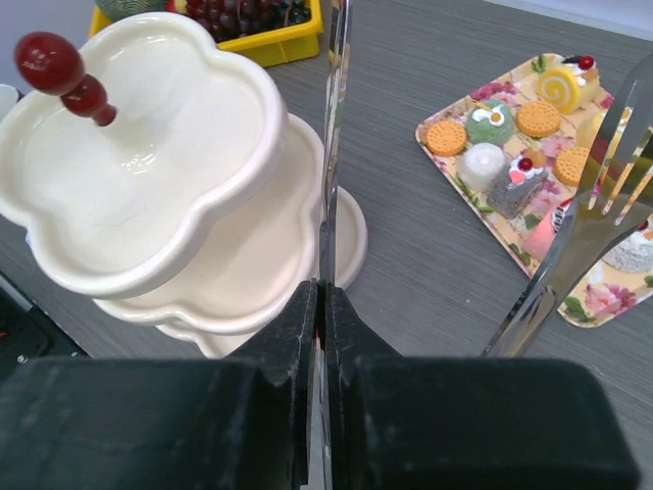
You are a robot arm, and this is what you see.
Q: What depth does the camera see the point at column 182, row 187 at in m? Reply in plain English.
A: Along the camera's viewing axis, the point at column 182, row 187 is 0.243 metres out.
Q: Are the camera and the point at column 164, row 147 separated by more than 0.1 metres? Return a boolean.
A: True
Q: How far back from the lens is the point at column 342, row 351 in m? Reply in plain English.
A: Measured from the camera, the point at column 342, row 351 is 0.083 metres away.
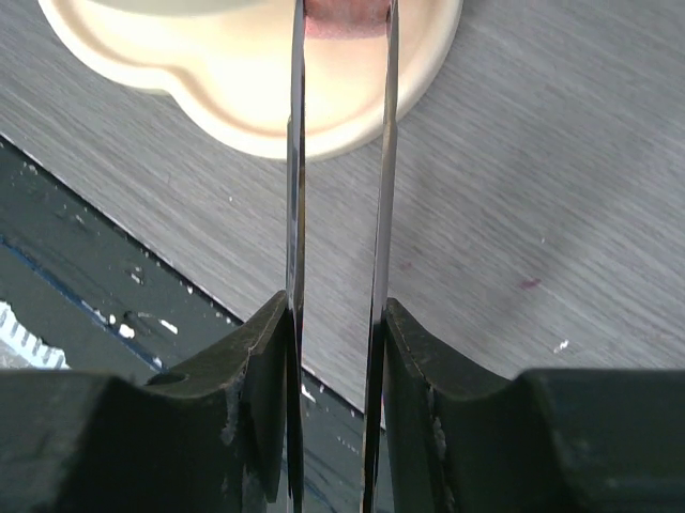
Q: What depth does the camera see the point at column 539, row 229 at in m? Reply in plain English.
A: Along the camera's viewing axis, the point at column 539, row 229 is 0.201 metres out.
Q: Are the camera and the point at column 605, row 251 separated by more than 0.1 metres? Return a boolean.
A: True
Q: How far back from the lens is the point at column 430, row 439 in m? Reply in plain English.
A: Measured from the camera, the point at column 430, row 439 is 0.065 metres away.
